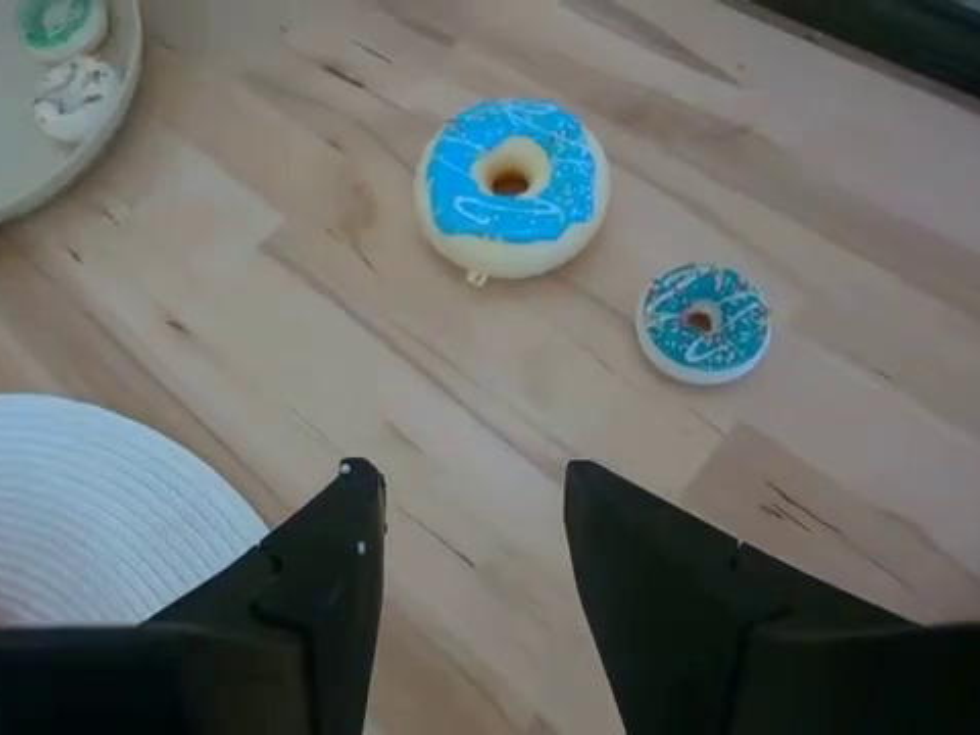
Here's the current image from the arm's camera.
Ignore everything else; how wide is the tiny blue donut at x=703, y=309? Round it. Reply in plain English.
5cm or so.

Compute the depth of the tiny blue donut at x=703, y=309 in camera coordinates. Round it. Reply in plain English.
Close to 26cm.

